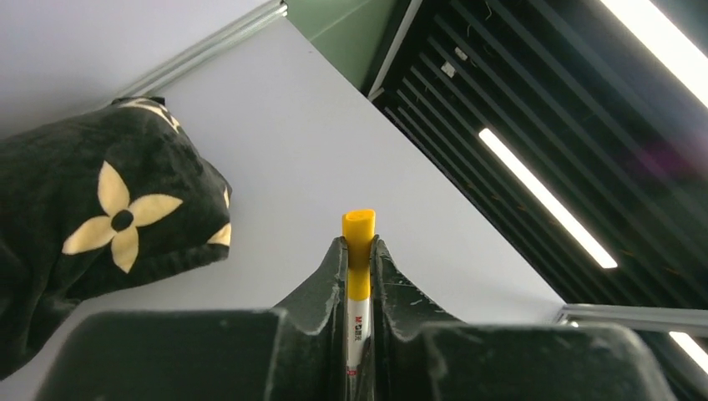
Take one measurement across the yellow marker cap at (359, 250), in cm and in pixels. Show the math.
True span ≈ 3.4 cm
Edge pixels: (359, 210), (359, 300)
Span in pixels = 300 - 210 = 90 px
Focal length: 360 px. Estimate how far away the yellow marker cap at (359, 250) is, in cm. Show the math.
Depth = focal length * true span / span in pixels = 360 * 3.4 / 90 = 13.6 cm
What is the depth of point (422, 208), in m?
0.836
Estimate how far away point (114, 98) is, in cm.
74.8
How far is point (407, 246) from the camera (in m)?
0.808
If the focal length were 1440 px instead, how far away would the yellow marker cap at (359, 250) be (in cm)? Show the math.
Depth = focal length * true span / span in pixels = 1440 * 3.4 / 90 = 54.4 cm
